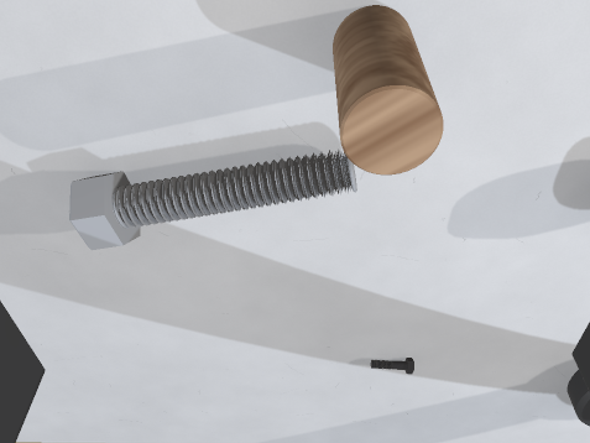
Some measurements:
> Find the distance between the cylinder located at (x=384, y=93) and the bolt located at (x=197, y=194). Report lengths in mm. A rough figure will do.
Approx. 105 mm.
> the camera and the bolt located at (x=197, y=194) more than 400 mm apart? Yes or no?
No.
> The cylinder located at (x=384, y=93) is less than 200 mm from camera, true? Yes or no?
Yes.
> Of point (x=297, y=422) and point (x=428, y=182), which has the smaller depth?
Point (x=428, y=182).
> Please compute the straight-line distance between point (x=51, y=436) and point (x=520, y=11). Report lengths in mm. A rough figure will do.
Approx. 442 mm.
